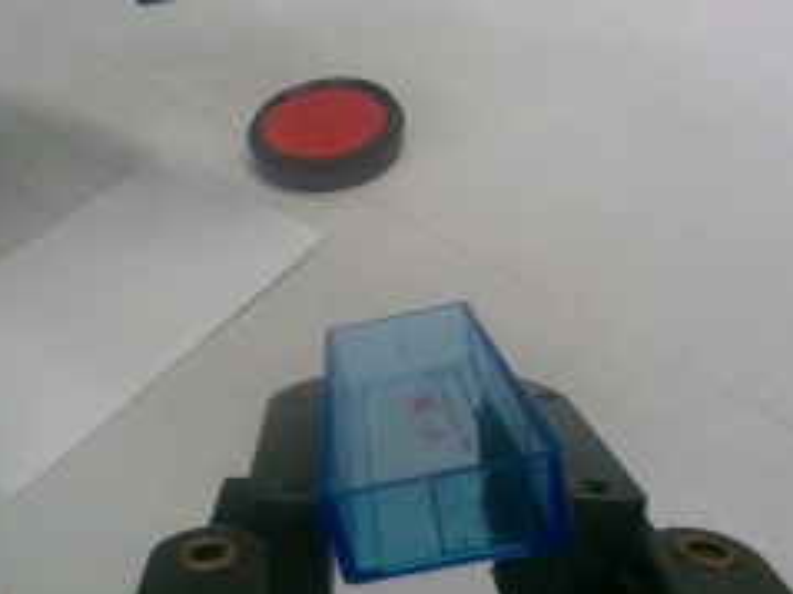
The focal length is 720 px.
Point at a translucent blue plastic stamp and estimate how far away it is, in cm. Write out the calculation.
Pixel: (442, 466)
Opposite edges: (326, 456), (542, 421)
Span in the image = √((542 − 326)² + (456 − 421)²) = 219 px
Physical span ≈ 2.4 cm
Distance = focal length × physical span ÷ span in the image = 720 × 2.4 ÷ 219 = 7.9 cm
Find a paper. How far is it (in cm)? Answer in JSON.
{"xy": [41, 346], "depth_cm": 26.9}
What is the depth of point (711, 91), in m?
0.32
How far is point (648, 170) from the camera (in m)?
0.29
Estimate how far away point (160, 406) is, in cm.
24.6
